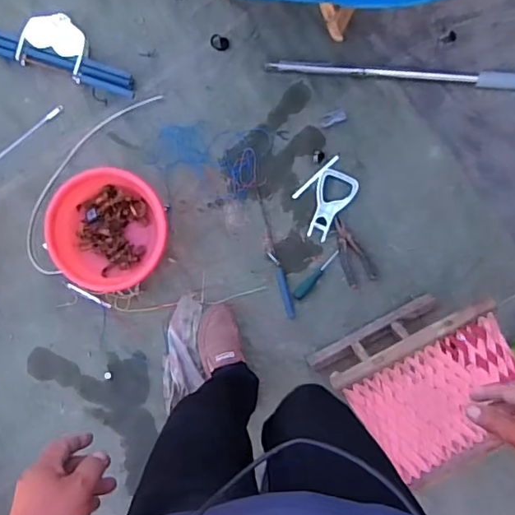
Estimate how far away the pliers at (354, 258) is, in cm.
122.3
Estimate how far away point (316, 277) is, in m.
1.230
